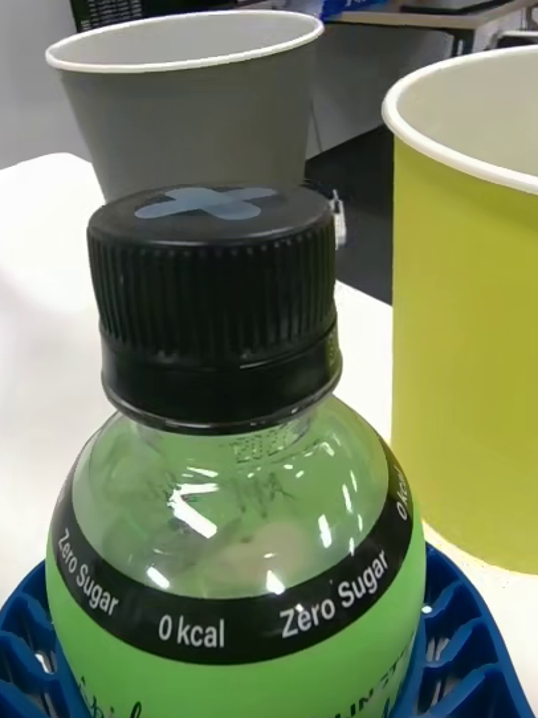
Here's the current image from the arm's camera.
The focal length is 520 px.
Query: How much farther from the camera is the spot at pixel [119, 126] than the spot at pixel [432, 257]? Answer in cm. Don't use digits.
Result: fourteen centimetres
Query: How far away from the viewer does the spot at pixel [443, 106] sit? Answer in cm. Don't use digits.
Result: twenty-seven centimetres
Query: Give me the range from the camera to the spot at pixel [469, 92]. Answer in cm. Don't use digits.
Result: twenty-seven centimetres
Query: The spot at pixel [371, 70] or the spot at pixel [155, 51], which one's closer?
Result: the spot at pixel [155, 51]
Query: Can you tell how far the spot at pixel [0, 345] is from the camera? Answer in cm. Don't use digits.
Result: forty-eight centimetres
